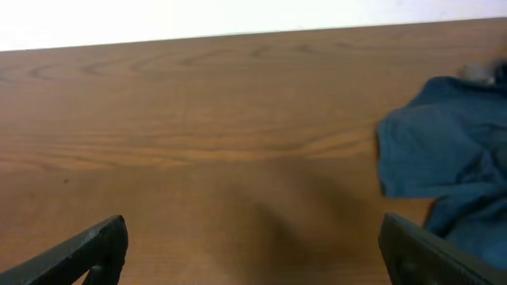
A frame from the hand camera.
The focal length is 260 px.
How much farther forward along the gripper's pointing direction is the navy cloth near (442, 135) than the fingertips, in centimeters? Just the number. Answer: 19.8
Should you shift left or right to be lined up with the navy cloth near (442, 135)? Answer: right
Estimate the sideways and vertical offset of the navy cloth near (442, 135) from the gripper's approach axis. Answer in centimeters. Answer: right by 21.8 and down by 4.4
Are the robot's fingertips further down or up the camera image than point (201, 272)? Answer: up
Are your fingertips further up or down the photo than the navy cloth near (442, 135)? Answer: down
